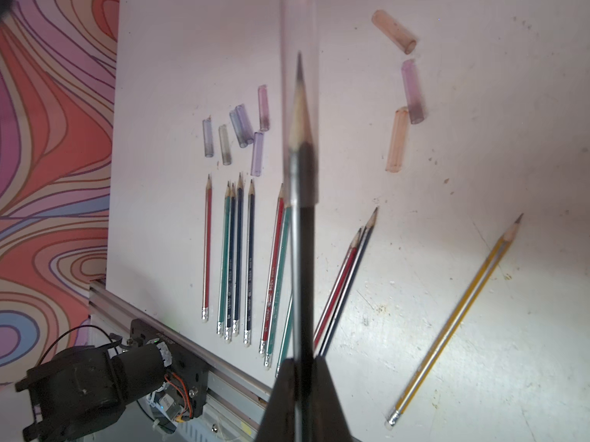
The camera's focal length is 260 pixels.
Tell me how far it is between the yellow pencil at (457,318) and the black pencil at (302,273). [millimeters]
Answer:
167
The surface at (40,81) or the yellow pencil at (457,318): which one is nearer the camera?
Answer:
yellow pencil at (457,318)
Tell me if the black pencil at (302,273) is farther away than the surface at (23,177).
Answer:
No
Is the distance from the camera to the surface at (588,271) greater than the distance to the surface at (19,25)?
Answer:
No
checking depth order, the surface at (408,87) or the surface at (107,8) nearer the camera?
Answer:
surface at (408,87)
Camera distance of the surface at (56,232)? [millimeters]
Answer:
535
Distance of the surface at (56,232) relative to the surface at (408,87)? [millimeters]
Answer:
661
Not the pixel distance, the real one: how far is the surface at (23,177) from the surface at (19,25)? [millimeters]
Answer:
244
